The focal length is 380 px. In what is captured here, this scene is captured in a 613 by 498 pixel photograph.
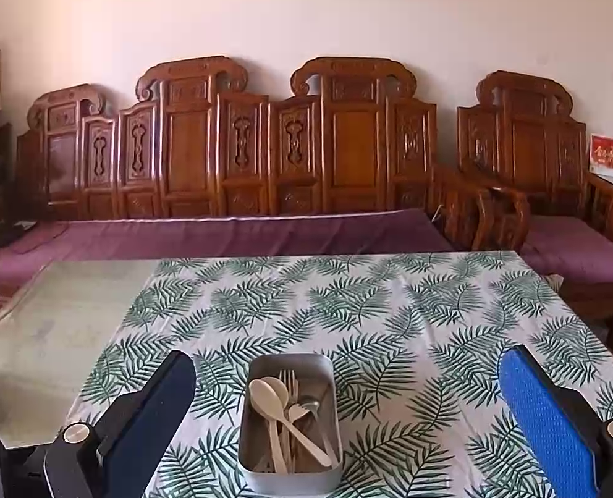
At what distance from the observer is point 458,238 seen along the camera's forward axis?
3.969 ft

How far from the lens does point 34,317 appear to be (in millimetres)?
711

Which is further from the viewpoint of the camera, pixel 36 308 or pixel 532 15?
pixel 532 15

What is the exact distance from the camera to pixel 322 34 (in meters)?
1.406

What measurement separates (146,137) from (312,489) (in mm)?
1557

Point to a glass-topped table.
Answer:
(59,313)

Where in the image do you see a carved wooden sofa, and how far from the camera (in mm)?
(238, 171), 1541 mm

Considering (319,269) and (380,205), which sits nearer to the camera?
(319,269)

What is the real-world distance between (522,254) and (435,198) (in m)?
0.483

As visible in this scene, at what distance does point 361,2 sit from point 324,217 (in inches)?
36.75

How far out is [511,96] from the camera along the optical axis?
55.46 inches

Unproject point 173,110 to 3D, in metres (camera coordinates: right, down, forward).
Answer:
(-0.587, -0.588, 1.498)

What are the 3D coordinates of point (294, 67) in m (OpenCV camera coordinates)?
(-0.065, -0.757, 1.466)

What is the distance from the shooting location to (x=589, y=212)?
1414mm

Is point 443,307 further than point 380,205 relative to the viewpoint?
No

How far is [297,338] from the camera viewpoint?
2.186 feet

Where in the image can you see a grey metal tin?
(289,474)

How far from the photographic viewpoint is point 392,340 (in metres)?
0.649

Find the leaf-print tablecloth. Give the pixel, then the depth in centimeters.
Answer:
(411,338), 65.0 centimeters

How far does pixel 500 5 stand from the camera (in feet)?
4.206

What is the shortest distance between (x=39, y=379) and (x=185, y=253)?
74.4cm
